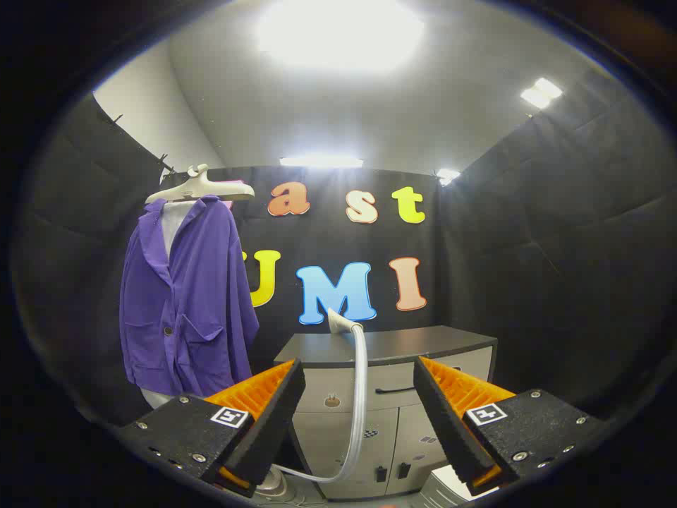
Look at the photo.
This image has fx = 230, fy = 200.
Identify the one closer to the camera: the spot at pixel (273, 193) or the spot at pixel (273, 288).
The spot at pixel (273, 288).

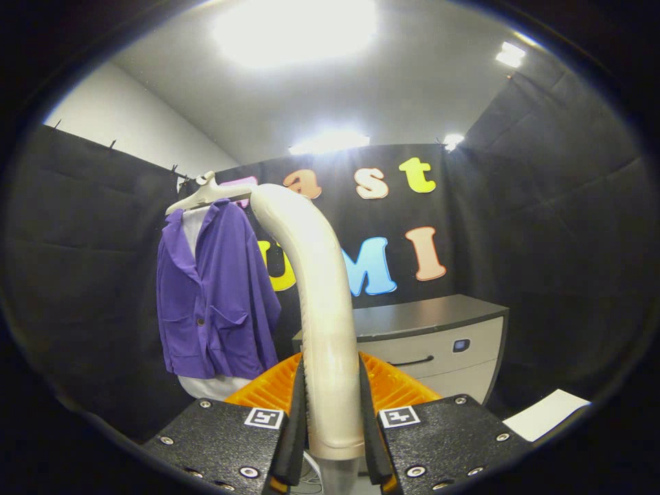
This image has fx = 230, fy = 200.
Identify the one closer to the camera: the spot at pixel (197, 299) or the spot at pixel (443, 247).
The spot at pixel (197, 299).

